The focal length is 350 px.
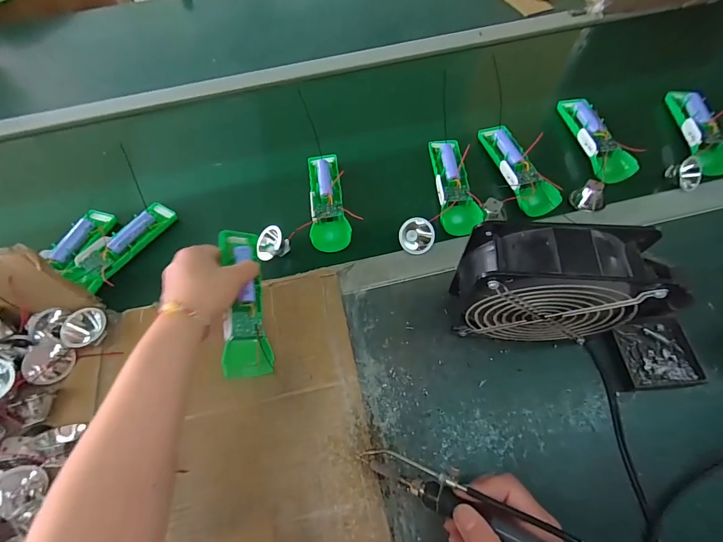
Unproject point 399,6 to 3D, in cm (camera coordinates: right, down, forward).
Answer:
(7.5, -52.3, 70.2)

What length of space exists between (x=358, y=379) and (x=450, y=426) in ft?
0.334

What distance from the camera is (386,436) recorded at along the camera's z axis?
35.3 centimetres

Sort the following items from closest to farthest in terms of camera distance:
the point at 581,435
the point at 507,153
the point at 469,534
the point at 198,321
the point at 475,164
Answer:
the point at 469,534 < the point at 198,321 < the point at 581,435 < the point at 507,153 < the point at 475,164

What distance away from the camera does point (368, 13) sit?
712 millimetres

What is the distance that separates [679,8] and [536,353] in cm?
60.0

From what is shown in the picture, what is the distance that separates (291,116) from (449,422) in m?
0.530

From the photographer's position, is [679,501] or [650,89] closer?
[679,501]

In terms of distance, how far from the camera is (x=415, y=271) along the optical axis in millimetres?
429

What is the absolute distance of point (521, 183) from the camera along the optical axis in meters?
0.452

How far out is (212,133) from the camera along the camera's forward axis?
1.955 ft

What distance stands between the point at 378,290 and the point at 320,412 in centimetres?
15.0

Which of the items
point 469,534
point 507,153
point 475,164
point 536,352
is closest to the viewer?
point 469,534

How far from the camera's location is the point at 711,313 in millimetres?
382

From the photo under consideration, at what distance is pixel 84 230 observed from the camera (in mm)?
466

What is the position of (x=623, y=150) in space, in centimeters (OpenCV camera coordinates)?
(33.3, -15.3, 45.1)

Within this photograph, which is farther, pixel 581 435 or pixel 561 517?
pixel 581 435

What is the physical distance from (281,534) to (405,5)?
863 mm

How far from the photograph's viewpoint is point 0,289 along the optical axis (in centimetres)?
34.2

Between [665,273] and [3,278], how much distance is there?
62.2 cm

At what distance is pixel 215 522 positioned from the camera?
0.320 meters

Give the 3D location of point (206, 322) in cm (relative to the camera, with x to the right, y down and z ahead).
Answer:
(-13.0, 4.3, 29.7)
